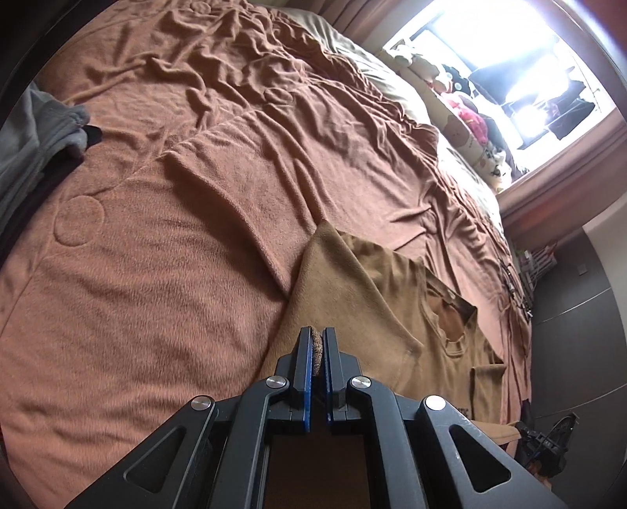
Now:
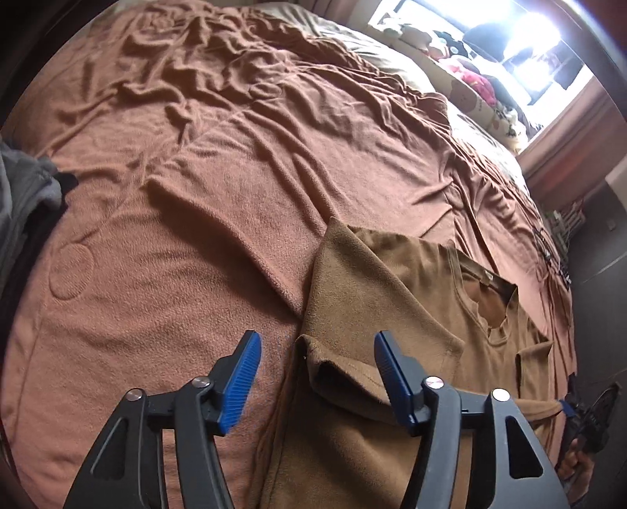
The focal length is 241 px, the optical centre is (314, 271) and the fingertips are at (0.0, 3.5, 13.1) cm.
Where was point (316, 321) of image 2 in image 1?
[302, 300]
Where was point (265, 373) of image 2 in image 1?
[252, 340]
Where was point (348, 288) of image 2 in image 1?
[329, 279]
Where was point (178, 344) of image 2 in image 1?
[178, 303]
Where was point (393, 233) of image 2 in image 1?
[371, 242]
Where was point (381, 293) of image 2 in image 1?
[355, 289]
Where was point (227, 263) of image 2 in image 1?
[230, 240]
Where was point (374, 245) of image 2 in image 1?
[354, 249]
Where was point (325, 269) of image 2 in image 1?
[313, 260]
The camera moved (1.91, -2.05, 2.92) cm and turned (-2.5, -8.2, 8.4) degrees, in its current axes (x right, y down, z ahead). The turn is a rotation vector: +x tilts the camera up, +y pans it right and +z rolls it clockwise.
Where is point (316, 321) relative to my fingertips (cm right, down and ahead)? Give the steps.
Match in image 1: (302, 300)
Lens distortion: small
With the camera's turn undone = (302, 300) rotated by (2.5, 8.2, -8.4) degrees = (340, 288)
Shift in y = 288 - 321 = -33 px
Pixels from centre = 288 - 271 = 17 px
Depth = (focal length * move down - pixels from centre * move ahead) / shift = (241 * (-2.05) - 17 * 2.92) / (-33) = (-494.05 - 49.64) / (-33) = -543.69 / (-33) = 16.5 cm
Right of the camera = (x - centre x) * depth / focal length = (316 - 314) * 16.5 / 241 = 0.1 cm
Down from the camera = (y - centre y) * depth / focal length = (321 - 271) * 16.5 / 241 = 3.4 cm
From the fingertips = (right, down, depth) - fingertips = (0.1, 3.4, 16.5) - (0.0, 3.5, 13.1) = (0.1, -0.1, 3.4) cm
Between the fingers? no
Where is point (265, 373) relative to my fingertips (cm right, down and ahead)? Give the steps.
Match in image 1: (252, 340)
Lens distortion: too large to triangulate
Depth by eye: about 15.3 cm
Right of the camera: about -3.4 cm
Down from the camera: about 7.0 cm
From the fingertips = (right, down, depth) - fingertips = (-3.4, 7.0, 15.3) - (0.0, 3.5, 13.1) = (-3.4, 3.5, 2.2) cm
Between the fingers? no
